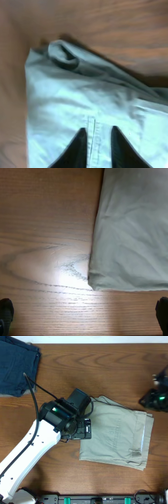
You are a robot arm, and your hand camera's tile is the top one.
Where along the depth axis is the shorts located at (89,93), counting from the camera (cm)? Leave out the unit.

22.6

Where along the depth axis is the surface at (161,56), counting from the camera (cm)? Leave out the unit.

18.8

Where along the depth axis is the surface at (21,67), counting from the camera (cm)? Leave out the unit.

33.9

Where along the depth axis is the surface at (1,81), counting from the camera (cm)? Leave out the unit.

38.6

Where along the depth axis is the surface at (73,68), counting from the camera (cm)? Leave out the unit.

25.4

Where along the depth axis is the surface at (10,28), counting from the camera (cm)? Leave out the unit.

34.4

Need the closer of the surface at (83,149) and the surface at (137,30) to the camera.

surface at (83,149)

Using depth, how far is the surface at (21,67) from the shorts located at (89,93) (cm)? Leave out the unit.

18.8

